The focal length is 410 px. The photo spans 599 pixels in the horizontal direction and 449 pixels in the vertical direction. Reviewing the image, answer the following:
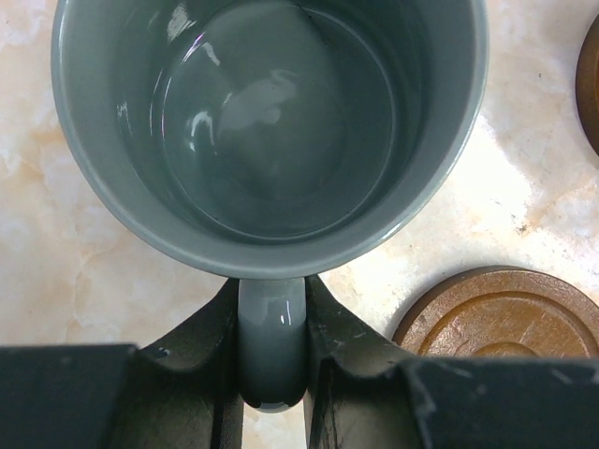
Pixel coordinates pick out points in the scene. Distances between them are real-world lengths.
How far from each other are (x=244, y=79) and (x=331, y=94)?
0.032 metres

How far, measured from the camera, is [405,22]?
0.115 m

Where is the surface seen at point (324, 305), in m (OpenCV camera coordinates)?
(0.006, 0.021, 0.106)

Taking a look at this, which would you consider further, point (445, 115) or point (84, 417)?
point (445, 115)

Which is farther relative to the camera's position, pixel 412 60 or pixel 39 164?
pixel 39 164

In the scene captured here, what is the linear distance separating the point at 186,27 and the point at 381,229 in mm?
99

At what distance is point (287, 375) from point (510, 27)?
188 mm

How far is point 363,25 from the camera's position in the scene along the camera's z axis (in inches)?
5.27

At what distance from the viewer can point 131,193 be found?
0.302 feet

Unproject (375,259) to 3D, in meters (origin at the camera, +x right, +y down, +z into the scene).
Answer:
(0.036, 0.017, 0.194)

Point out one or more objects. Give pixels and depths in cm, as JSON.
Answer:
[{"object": "grey mug", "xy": [265, 122], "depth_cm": 14.8}, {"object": "bare coaster", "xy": [508, 313], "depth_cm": 19.1}]

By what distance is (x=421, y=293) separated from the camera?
0.196m

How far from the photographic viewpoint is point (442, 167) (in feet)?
0.285

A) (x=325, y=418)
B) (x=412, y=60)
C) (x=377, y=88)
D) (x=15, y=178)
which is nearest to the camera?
(x=325, y=418)

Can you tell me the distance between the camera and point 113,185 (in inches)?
3.43

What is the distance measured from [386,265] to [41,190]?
6.59 inches

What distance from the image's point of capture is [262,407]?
104mm

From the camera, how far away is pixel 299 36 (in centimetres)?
14.5
